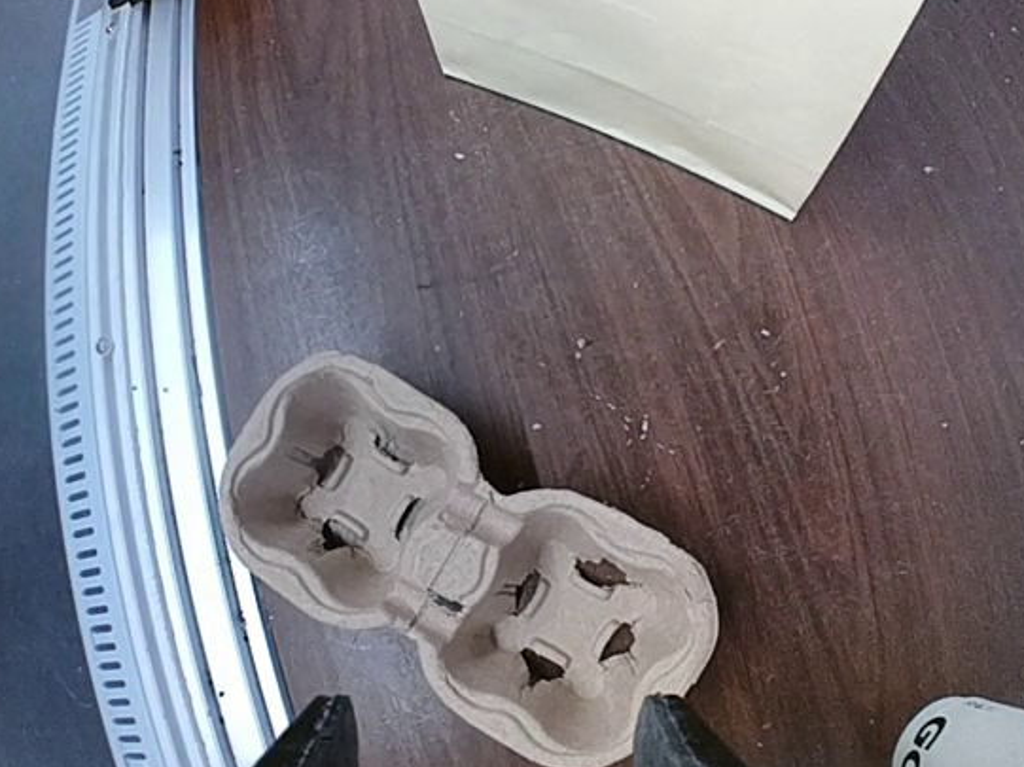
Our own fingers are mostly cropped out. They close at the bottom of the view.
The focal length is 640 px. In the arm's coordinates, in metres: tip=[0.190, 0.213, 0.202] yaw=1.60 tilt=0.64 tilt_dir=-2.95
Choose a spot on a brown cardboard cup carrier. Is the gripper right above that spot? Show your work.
Brown cardboard cup carrier: pixel (547, 610)
Spot straight below the gripper: (546, 602)
Gap right in the image ~ 0.001 m
Gap up in the image ~ -0.003 m
Image right, in the arm's axes = (cos(yaw), sin(yaw)) = (cos(1.60), sin(1.60)) = (-0.029, 1.000)
Image up, in the arm's axes = (-sin(yaw), cos(yaw)) = (-1.000, -0.029)
Move = gap right * image right + gap up * image up = 0.001 * (-0.029, 1.000) + (-0.003) * (-1.000, -0.029) = (0.003, 0.001) m
New position = tip + move = (0.190, 0.213) + (0.003, 0.001) = (0.193, 0.214) m
Distance to move = sqrt(0.003**2 + 0.001**2) = 0.003 m
Lined up (within 0.02 m)? 0.003 < 0.02, so yes
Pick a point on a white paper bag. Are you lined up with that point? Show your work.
White paper bag: pixel (733, 57)
Spot straight below the gripper: (546, 602)
Gap right in the image ~ 0.086 m
Gap up in the image ~ 0.203 m
Image right, in the arm's axes = (cos(yaw), sin(yaw)) = (cos(1.60), sin(1.60)) = (-0.029, 1.000)
Image up, in the arm's axes = (-sin(yaw), cos(yaw)) = (-1.000, -0.029)
Move = gap right * image right + gap up * image up = 0.086 * (-0.029, 1.000) + 0.203 * (-1.000, -0.029) = (-0.205, 0.080) m
New position = tip + move = (0.190, 0.213) + (-0.205, 0.080) = (-0.015, 0.293) m
Distance to move = sqrt((-0.205)**2 + 0.080**2) = 0.220 m
Lined up (within 0.02 m)? 0.220 >= 0.02, so no
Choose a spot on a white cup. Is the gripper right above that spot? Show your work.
White cup: pixel (970, 754)
Spot straight below the gripper: (546, 602)
Gap right in the image ~ 0.179 m
Gap up in the image ~ -0.076 m
Image right, in the arm's axes = (cos(yaw), sin(yaw)) = (cos(1.60), sin(1.60)) = (-0.029, 1.000)
Image up, in the arm's axes = (-sin(yaw), cos(yaw)) = (-1.000, -0.029)
Move = gap right * image right + gap up * image up = 0.179 * (-0.029, 1.000) + (-0.076) * (-1.000, -0.029) = (0.071, 0.181) m
New position = tip + move = (0.190, 0.213) + (0.071, 0.181) = (0.261, 0.394) m
Distance to move = sqrt(0.071**2 + 0.181**2) = 0.194 m
Lined up (within 0.02 m)? 0.194 >= 0.02, so no
